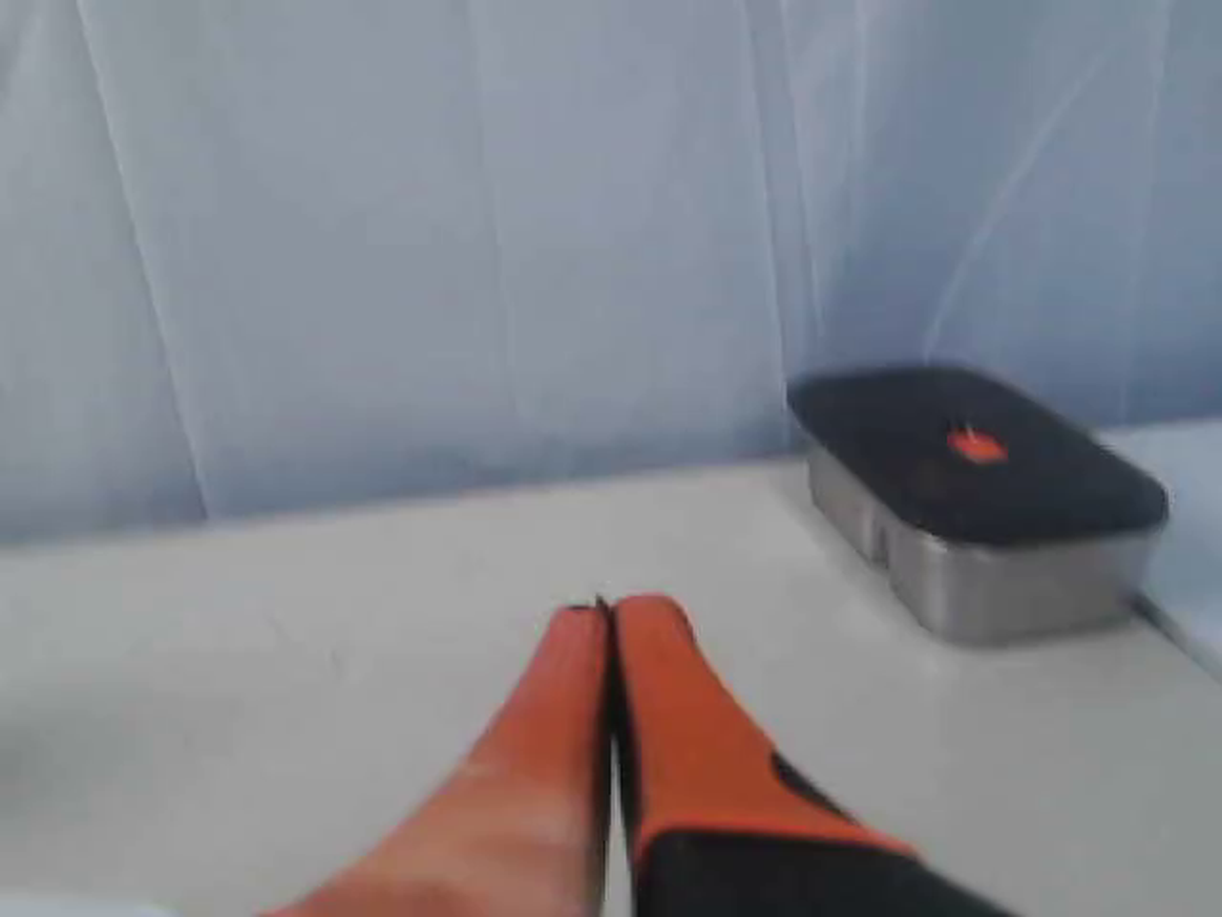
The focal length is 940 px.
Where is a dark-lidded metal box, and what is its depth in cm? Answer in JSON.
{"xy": [974, 497], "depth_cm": 51.0}
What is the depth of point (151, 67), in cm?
62.6
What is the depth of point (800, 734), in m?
0.45
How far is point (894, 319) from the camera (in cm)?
75.5
